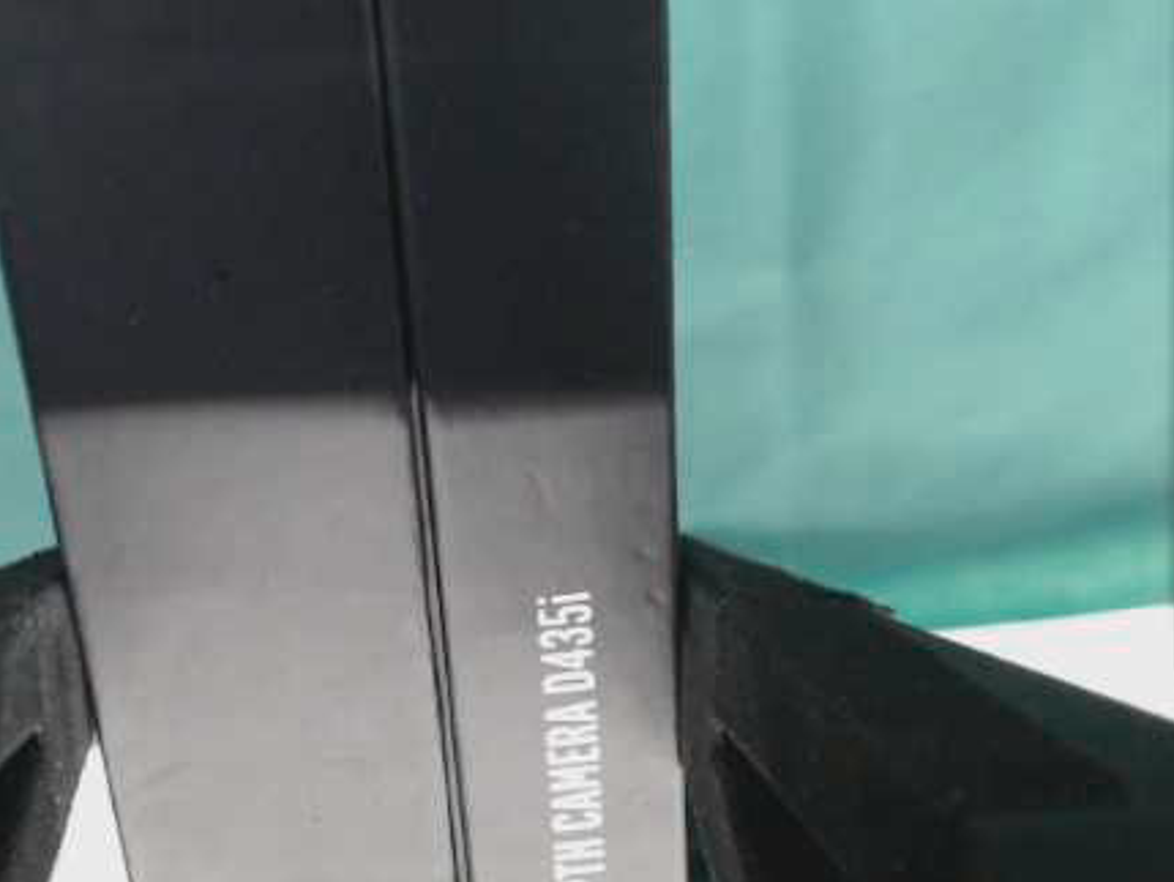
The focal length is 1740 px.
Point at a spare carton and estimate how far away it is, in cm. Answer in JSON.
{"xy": [249, 413], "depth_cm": 14.5}
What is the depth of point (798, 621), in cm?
13.0
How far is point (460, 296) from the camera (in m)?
0.141
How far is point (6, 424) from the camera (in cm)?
48.3
